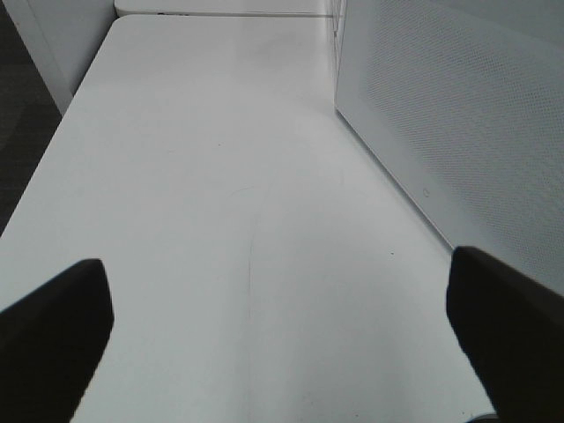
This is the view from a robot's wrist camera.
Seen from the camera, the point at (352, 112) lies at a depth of 51 centimeters.
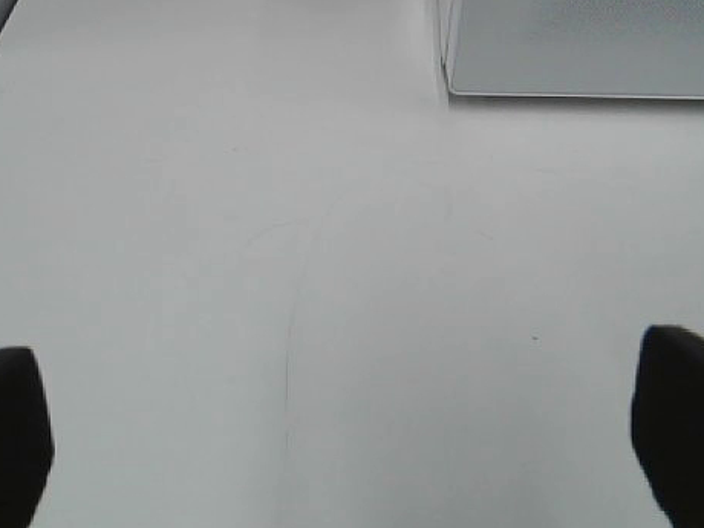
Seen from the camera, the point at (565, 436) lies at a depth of 40 centimeters.
